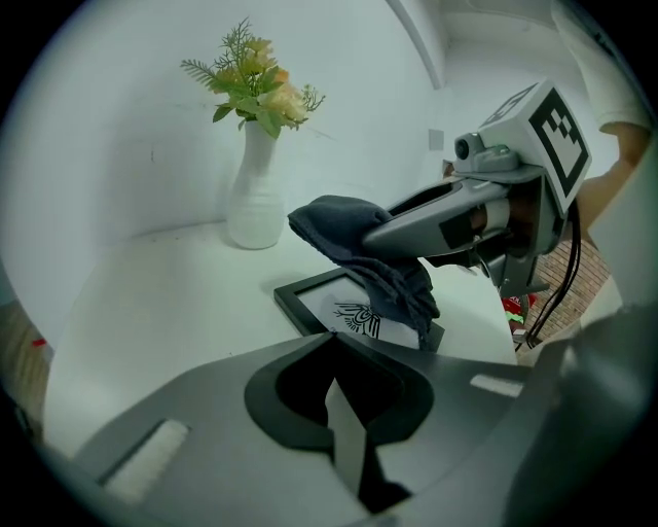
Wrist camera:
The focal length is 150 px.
<question>distance the surface at (416, 317) and the cloth at (359, 241)
Answer in metres.</question>
<answer>approximately 0.071 m</answer>
<question>Give me the direct distance from the surface at (358, 176) to the surface at (444, 282). Answer in metres.</question>
<answer>approximately 0.592 m</answer>
<question>Which one's nearer, the cloth at (359, 241) or the surface at (272, 143)?</question>
<answer>the cloth at (359, 241)</answer>
<question>The surface at (393, 219) and the surface at (277, 315): distance, in metres?</question>
<answer>approximately 0.132 m</answer>
<question>How far away does the surface at (393, 219) sit from the point where this was shot, in metres?</question>
<answer>approximately 0.106 m</answer>
<question>What's the 3D distance the surface at (272, 143) to the surface at (458, 268), in metres?</question>
<answer>approximately 0.492 m</answer>
<question>What's the depth to the surface at (444, 282), in metres?</question>
<answer>approximately 0.257 m</answer>
<question>Camera distance of the surface at (358, 176), in metres?</question>
<answer>approximately 0.654 m</answer>
